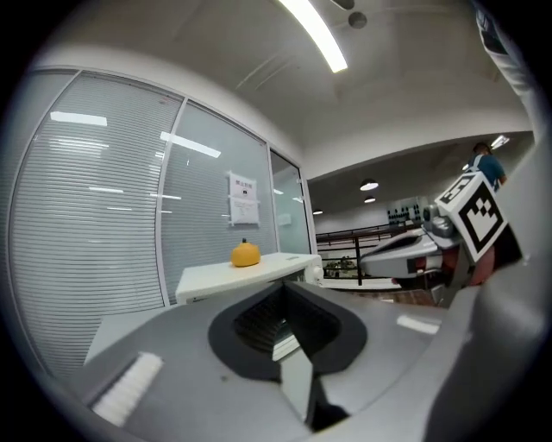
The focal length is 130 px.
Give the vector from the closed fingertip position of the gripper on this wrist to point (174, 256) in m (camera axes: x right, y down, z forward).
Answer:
(-0.632, 0.177, 0.550)

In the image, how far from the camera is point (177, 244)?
68.7cm

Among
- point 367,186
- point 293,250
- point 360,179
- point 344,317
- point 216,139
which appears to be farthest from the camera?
point 360,179

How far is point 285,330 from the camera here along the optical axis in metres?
0.35

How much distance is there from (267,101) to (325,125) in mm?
1191

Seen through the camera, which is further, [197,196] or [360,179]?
[360,179]

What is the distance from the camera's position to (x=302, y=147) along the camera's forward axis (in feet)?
8.11

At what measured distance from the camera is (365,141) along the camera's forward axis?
1.71 m

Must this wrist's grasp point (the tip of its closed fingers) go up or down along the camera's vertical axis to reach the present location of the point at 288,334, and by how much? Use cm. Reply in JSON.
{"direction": "down", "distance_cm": 30.9}

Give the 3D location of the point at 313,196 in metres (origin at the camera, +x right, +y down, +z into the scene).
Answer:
(1.703, -1.056, 5.789)

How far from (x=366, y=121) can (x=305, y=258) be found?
8.705ft

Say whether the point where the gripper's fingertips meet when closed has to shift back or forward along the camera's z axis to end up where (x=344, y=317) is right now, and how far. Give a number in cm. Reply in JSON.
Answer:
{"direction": "back", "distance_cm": 5.8}

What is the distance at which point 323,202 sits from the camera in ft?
19.41

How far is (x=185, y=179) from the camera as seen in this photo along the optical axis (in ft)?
2.57

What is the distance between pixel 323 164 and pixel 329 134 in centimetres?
64.1

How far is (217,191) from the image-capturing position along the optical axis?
972 millimetres

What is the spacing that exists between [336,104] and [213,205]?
9.687ft

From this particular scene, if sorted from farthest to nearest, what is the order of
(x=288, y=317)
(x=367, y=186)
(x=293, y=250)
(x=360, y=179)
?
(x=360, y=179) → (x=367, y=186) → (x=293, y=250) → (x=288, y=317)

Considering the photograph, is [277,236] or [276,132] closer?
[277,236]

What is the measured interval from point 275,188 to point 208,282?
1.50 meters

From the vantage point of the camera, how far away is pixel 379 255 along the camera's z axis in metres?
0.14

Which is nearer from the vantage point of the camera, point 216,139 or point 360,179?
point 216,139

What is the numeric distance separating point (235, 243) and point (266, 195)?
64.3cm

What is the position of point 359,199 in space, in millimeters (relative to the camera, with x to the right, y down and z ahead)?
(3694, -870, 5192)

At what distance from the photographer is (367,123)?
5.388 ft

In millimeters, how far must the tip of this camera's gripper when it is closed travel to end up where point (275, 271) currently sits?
216

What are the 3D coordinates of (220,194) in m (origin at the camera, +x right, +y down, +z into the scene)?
(-0.452, -0.199, 0.987)
